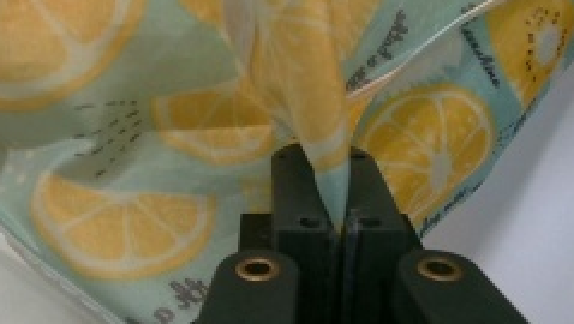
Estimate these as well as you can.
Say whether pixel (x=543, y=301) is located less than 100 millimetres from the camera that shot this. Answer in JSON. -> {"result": false}
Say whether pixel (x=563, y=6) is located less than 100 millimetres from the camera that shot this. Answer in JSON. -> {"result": false}
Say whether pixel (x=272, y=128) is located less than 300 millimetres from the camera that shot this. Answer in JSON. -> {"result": true}
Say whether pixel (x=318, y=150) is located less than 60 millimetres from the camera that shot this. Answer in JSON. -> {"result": false}
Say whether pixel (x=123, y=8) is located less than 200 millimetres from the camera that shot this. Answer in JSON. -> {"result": true}
